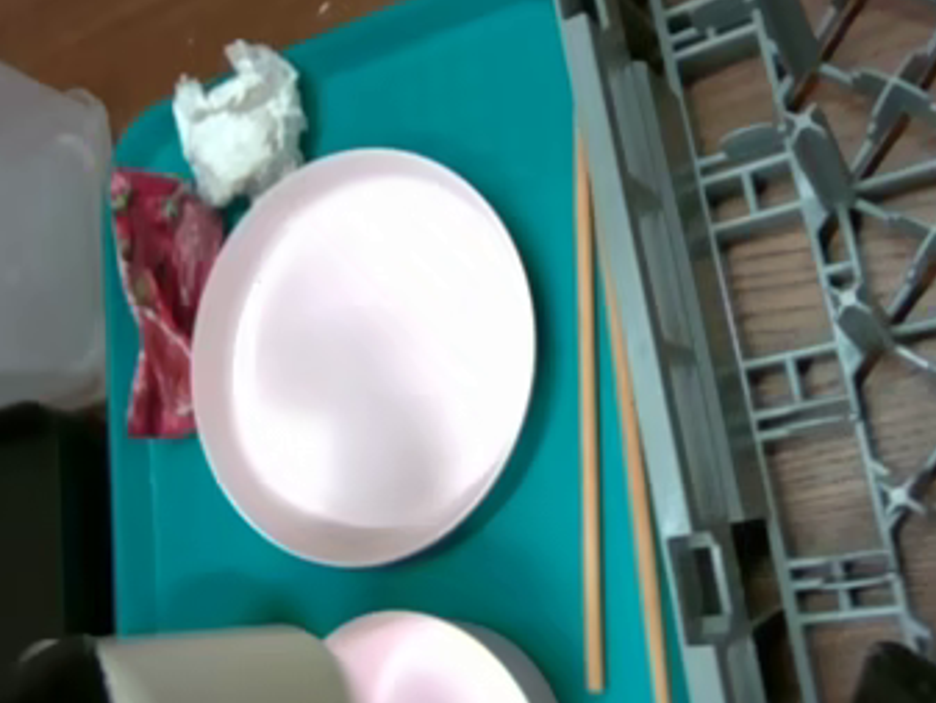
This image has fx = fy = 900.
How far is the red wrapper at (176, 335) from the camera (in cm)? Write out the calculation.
Actual size ≈ 13.0 cm
Edge pixels: (165, 176), (184, 436)
Size in pixels = sqrt((184 - 165)^2 + (436 - 176)^2) = 261 px
Depth = focal length * actual size / size in pixels = 900 * 13.0 / 261 = 44.8 cm
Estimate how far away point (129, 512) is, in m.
0.477
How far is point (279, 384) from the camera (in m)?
0.441
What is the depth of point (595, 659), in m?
0.351
